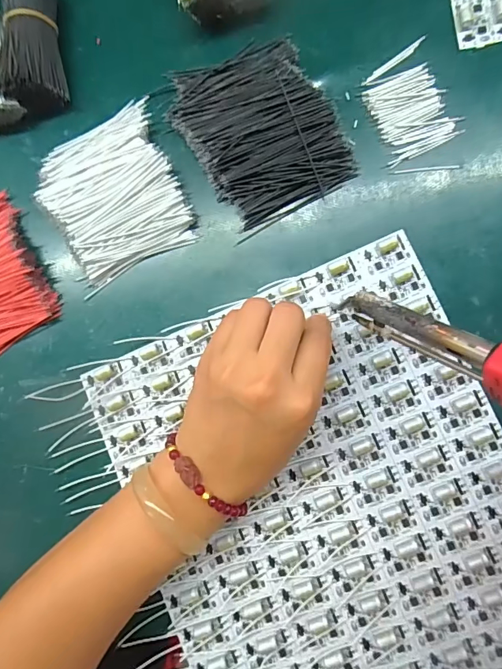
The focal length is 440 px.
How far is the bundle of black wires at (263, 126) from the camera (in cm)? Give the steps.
Edges: (224, 61), (301, 207)
Actual span ≈ 11.3 cm
Span in the image = √((301 − 224)² + (207 − 61)²) = 165 px
Distance = focal length × actual span / span in the image = 440 × 11.3 / 165 = 30.1 cm
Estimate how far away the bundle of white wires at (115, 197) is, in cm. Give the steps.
Edges: (86, 131), (152, 256)
Actual span ≈ 9.9 cm
Span in the image = √((152 − 86)² + (256 − 131)²) = 141 px
Distance = focal length × actual span / span in the image = 440 × 9.9 / 141 = 30.9 cm
